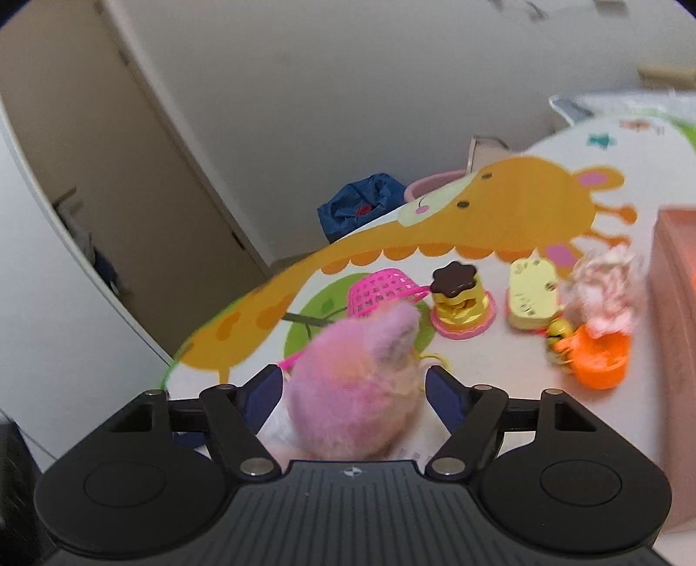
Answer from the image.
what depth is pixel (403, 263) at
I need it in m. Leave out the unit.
0.333
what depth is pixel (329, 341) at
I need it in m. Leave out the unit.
0.180
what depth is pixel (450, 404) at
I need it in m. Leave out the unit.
0.102
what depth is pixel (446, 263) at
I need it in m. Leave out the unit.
0.308
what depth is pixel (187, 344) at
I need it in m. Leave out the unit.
0.446
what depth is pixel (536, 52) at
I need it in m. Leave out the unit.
0.683
